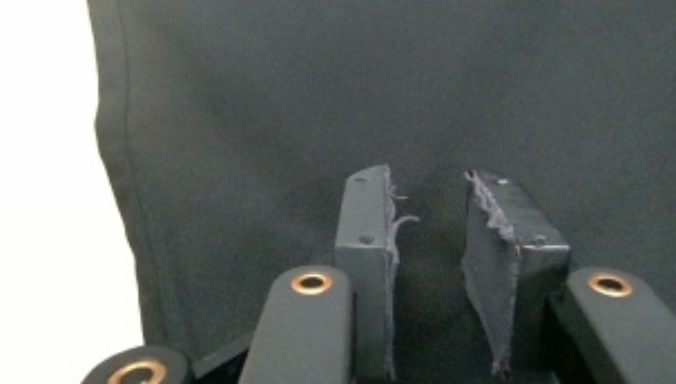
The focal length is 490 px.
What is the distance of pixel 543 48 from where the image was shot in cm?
13.1

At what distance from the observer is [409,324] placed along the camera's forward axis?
102 millimetres

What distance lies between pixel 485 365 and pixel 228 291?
0.056 metres

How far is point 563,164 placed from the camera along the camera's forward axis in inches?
4.49

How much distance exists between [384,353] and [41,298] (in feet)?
0.278

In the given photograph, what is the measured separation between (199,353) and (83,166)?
63 mm

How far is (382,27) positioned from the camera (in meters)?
0.137

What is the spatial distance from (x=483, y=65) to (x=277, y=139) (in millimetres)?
58

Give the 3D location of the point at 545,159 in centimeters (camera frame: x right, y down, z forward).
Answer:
(5.1, -0.8, 11.5)

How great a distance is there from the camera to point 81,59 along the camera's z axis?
145 mm

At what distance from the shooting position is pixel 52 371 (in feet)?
0.357

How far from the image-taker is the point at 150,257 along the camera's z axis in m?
0.107

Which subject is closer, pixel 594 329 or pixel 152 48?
pixel 594 329

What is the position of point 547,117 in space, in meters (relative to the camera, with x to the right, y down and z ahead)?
(0.054, -0.019, 0.121)

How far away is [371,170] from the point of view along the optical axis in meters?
0.101

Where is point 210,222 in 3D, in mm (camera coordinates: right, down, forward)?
(-28, 7, 112)

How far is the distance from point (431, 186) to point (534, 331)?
0.157 ft

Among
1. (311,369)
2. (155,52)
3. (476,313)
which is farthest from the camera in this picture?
(155,52)

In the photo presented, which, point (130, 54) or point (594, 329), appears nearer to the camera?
point (594, 329)

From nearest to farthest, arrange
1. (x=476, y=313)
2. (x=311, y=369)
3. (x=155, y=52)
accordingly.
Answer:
(x=311, y=369) → (x=476, y=313) → (x=155, y=52)

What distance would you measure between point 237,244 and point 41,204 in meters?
0.055

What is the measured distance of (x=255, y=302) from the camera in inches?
4.08

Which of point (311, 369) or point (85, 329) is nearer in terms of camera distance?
point (311, 369)
